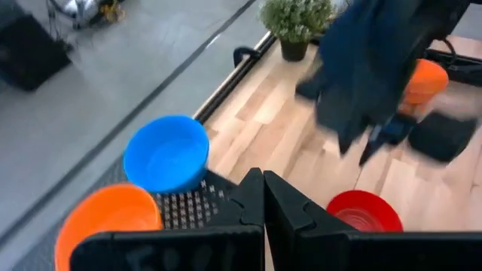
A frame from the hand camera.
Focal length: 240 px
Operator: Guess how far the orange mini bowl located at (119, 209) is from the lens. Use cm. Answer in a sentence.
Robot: The orange mini bowl located at (119, 209) has a depth from the camera of 31.7 centimetres.
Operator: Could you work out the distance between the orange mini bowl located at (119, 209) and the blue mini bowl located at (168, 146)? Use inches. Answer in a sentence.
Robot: As the crow flies, the orange mini bowl located at (119, 209) to the blue mini bowl located at (168, 146) is 4.5 inches.
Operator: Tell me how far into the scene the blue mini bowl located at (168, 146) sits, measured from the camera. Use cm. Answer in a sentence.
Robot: The range from the camera to the blue mini bowl located at (168, 146) is 38.3 centimetres.
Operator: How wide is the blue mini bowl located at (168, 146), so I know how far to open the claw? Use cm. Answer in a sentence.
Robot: A grasp on the blue mini bowl located at (168, 146) requires a jaw opening of about 11.9 centimetres.
